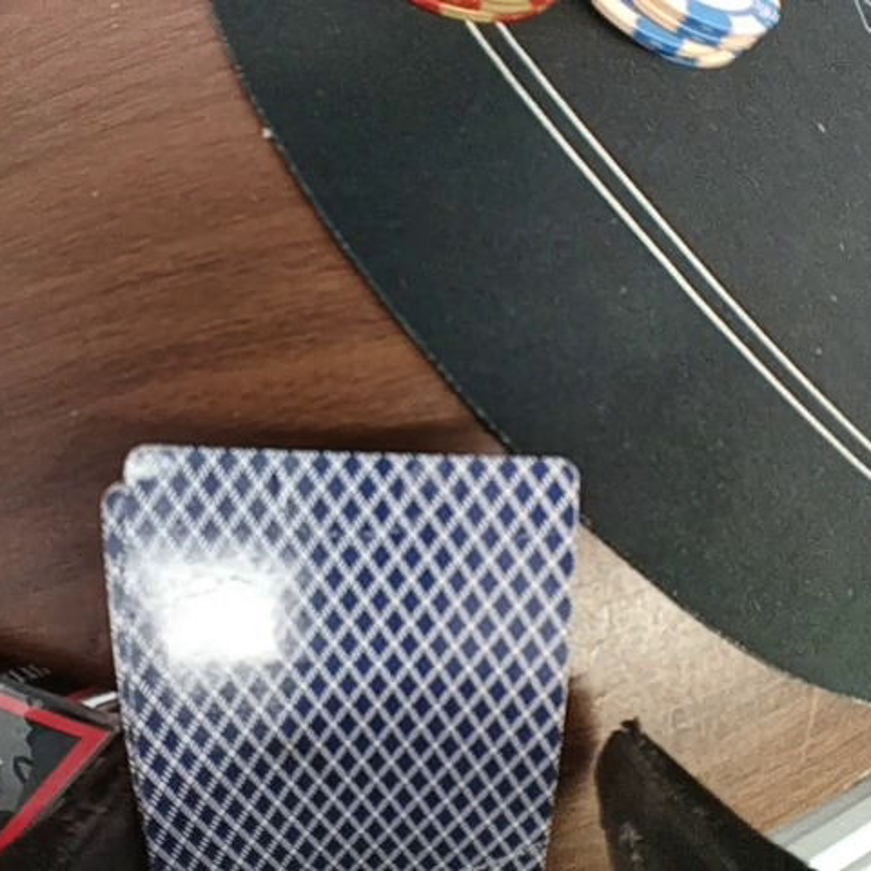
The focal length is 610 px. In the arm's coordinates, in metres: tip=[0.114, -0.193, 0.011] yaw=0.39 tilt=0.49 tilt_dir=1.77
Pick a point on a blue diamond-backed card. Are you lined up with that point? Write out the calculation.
Blue diamond-backed card: pixel (342, 654)
Where the gripper would land: (395, 764)
Error right in the image ≈ -0.009 m
Error up in the image ≈ 0.026 m
Image right, in the arm's axes = (cos(yaw), sin(yaw)) = (cos(0.39), sin(0.39)) = (0.925, 0.380)
Image up, in the arm's axes = (-sin(yaw), cos(yaw)) = (-0.380, 0.925)
Move = error right × image right + error up × image up = -0.009 × (0.925, 0.380) + 0.026 × (-0.380, 0.925) = (-0.018, 0.021) m
New position = tip + move = (0.114, -0.193) + (-0.018, 0.021) = (0.096, -0.172) m
Length of the move = √((-0.018)² + 0.021²) = 0.028 m
Lined up (within 0.02 m)? 0.028 ≥ 0.02, so no
